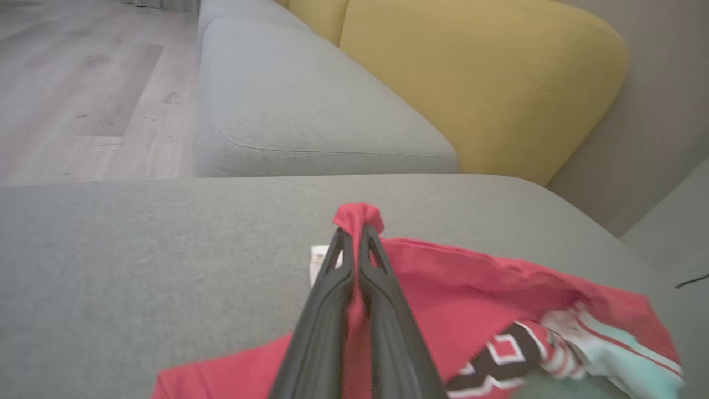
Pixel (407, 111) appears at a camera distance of 70.3 cm.
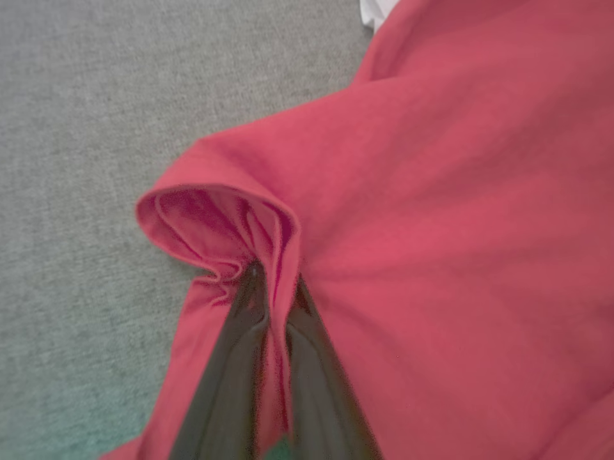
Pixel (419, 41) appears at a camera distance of 11.8 cm.
